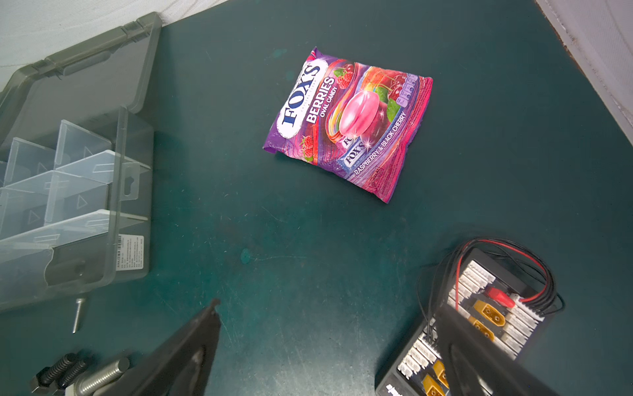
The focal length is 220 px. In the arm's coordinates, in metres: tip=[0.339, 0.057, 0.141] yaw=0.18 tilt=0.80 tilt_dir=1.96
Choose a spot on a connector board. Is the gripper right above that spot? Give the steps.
Connector board: pixel (414, 376)
Where the gripper would land: (352, 290)
Offset right in the image ≈ 0.047 m
Offset up in the image ≈ -0.057 m
Image right, in the arm's axes = (cos(yaw), sin(yaw)) = (cos(0.18), sin(0.18)) = (0.984, 0.179)
Image up, in the arm's axes = (-sin(yaw), cos(yaw)) = (-0.179, 0.984)
Move = offset right × image right + offset up × image up = 0.047 × (0.984, 0.179) + (-0.057) × (-0.179, 0.984) = (0.056, -0.048) m
Goal = tip + move = (0.339, 0.057) + (0.056, -0.048) = (0.395, 0.009) m
Length of the move = √(0.056² + (-0.048)²) = 0.074 m
Lined up (within 0.02 m)? 0.074 ≥ 0.02, so no
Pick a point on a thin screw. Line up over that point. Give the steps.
Thin screw: pixel (80, 300)
Where the gripper would land: (352, 290)
Offset right in the image ≈ -0.323 m
Offset up in the image ≈ -0.013 m
Image right, in the arm's axes = (cos(yaw), sin(yaw)) = (cos(0.18), sin(0.18)) = (0.984, 0.179)
Image up, in the arm's axes = (-sin(yaw), cos(yaw)) = (-0.179, 0.984)
Move = offset right × image right + offset up × image up = -0.323 × (0.984, 0.179) + (-0.013) × (-0.179, 0.984) = (-0.316, -0.071) m
Goal = tip + move = (0.339, 0.057) + (-0.316, -0.071) = (0.023, -0.014) m
Length of the move = √((-0.316)² + (-0.071)²) = 0.324 m
Already lined up (within 0.02 m)? 0.324 ≥ 0.02, so no
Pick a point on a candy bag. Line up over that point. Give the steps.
Candy bag: pixel (346, 124)
Where the gripper would land: (352, 290)
Offset right in the image ≈ 0.004 m
Offset up in the image ≈ 0.149 m
Image right, in the arm's axes = (cos(yaw), sin(yaw)) = (cos(0.18), sin(0.18)) = (0.984, 0.179)
Image up, in the arm's axes = (-sin(yaw), cos(yaw)) = (-0.179, 0.984)
Move = offset right × image right + offset up × image up = 0.004 × (0.984, 0.179) + 0.149 × (-0.179, 0.984) = (-0.023, 0.147) m
Goal = tip + move = (0.339, 0.057) + (-0.023, 0.147) = (0.316, 0.204) m
Length of the move = √((-0.023)² + 0.147²) = 0.149 m
Already lined up (within 0.02 m)? 0.149 ≥ 0.02, so no
